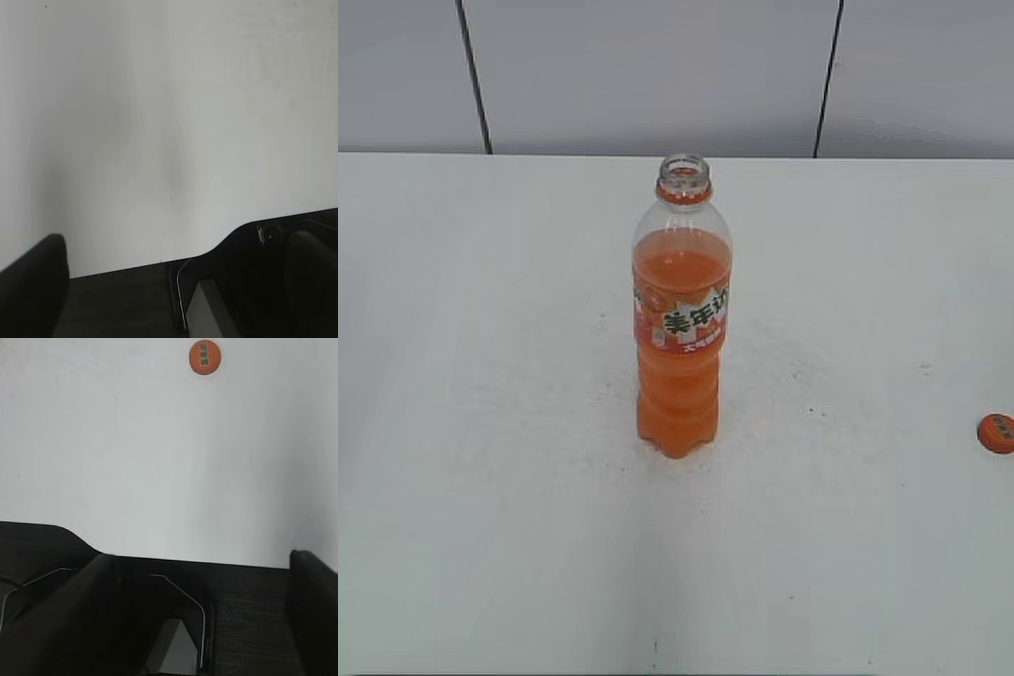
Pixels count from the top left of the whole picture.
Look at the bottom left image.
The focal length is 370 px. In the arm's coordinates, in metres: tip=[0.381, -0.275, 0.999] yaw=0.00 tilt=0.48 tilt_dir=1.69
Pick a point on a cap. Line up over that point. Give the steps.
Cap: pixel (203, 355)
Spot straight below the gripper: (214, 544)
Offset right in the image: about -0.009 m
Offset up in the image: about 0.171 m
Image right, in the arm's axes = (cos(yaw), sin(yaw)) = (cos(0.00), sin(0.00)) = (1.000, 0.000)
Image up, in the arm's axes = (-sin(yaw), cos(yaw)) = (0.000, 1.000)
Move = offset right * image right + offset up * image up = -0.009 * (1.000, 0.000) + 0.171 * (0.000, 1.000) = (-0.009, 0.171) m
New position = tip + move = (0.381, -0.275) + (-0.009, 0.171) = (0.372, -0.104) m
Length of the move = sqrt((-0.009)^2 + 0.171^2) = 0.171 m
Already lined up (within 0.02 m)? 0.171 >= 0.02, so no
